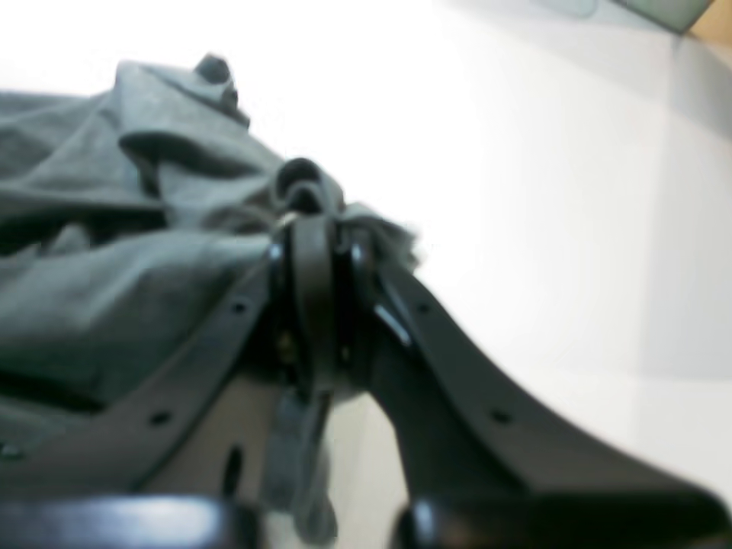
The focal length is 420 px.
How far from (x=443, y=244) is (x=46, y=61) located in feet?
1.102

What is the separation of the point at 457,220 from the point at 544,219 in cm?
7.6

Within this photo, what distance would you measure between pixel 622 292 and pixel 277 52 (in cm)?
34.5

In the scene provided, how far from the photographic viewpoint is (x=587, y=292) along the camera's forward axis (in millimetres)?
335

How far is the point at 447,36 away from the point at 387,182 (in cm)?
18.4

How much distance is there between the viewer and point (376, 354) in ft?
0.310

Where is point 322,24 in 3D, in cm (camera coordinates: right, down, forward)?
(-4.0, -22.8, 37.8)

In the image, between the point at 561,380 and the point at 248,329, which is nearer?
the point at 248,329

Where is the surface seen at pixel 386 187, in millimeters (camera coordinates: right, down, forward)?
(15, -68, 329)

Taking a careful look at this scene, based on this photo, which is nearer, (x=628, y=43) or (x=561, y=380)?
(x=561, y=380)

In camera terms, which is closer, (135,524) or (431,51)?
(135,524)

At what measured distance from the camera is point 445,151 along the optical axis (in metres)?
0.356

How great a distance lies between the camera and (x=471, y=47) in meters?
0.408

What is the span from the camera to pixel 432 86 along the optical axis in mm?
379

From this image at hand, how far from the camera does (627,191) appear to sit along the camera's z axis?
384 mm

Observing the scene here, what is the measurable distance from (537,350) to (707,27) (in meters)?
0.479

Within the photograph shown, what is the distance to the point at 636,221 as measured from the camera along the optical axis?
1.224 ft

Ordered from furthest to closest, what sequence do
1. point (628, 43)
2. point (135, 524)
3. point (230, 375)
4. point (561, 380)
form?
point (628, 43) > point (561, 380) > point (230, 375) > point (135, 524)

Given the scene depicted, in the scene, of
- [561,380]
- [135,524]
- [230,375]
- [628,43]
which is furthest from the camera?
[628,43]

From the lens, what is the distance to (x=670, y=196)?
39.3cm

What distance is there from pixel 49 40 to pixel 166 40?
0.288 feet

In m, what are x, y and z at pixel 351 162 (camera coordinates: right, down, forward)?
(-0.013, -0.088, 0.330)

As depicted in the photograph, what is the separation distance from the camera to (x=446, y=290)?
0.308m
